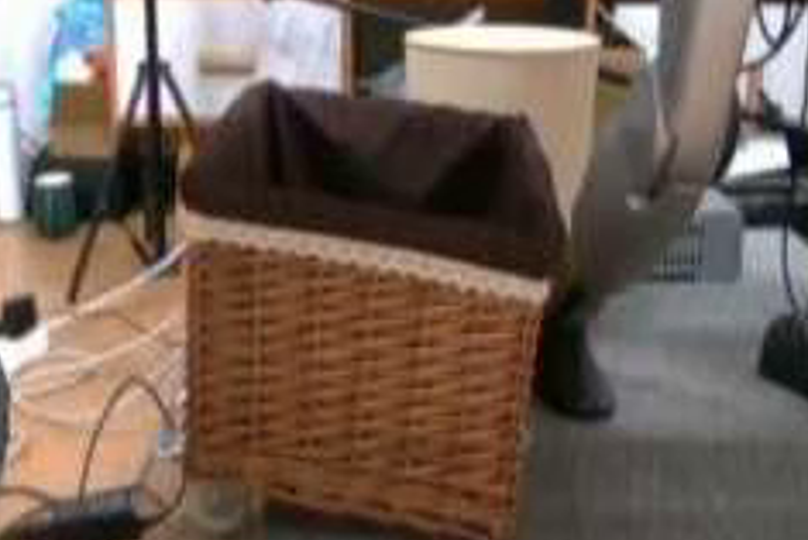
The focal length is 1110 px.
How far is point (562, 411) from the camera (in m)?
1.206
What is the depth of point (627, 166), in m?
1.038
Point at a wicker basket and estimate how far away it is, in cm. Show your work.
Position in the image: (359, 373)
Edges: (190, 355), (526, 408)
Size in the image = √((526 - 190)² + (408 - 355)²) = 340 px
True size ≈ 28.4 cm
Distance = focal length · true size / size in the image = 1110 · 28.4 / 340 = 92.7 cm
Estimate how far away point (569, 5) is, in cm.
179.8
